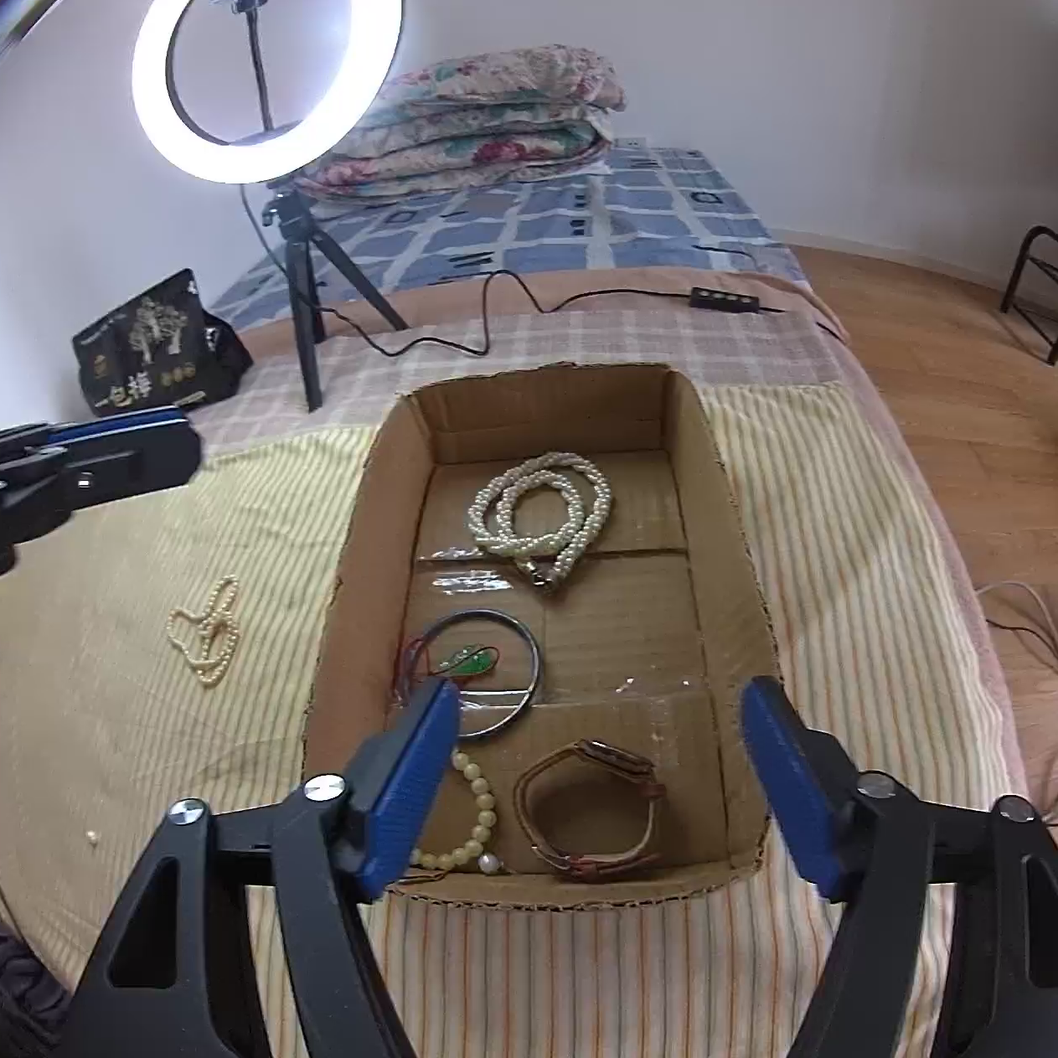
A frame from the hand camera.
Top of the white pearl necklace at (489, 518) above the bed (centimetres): 1.8
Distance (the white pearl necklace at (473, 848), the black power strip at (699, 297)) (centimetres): 47.5
